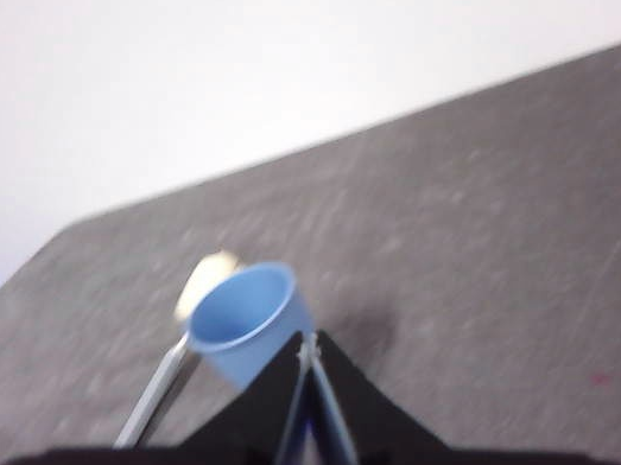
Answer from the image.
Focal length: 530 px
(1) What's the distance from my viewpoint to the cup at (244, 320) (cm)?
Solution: 40.4
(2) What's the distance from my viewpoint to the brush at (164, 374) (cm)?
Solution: 50.3
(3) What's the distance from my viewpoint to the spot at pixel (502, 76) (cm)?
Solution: 72.3
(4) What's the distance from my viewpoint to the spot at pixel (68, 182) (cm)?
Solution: 101.2
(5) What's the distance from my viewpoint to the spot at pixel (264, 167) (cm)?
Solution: 86.6
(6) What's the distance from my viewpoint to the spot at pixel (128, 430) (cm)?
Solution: 46.8
